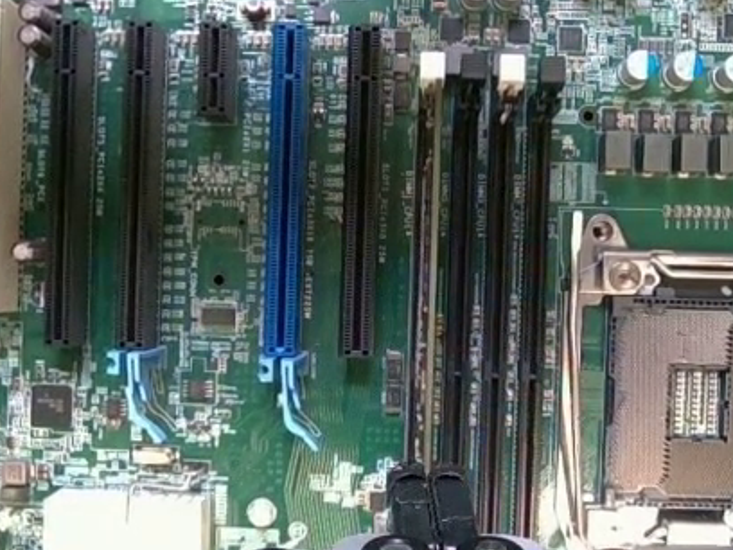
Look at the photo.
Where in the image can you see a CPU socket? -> [697, 392]
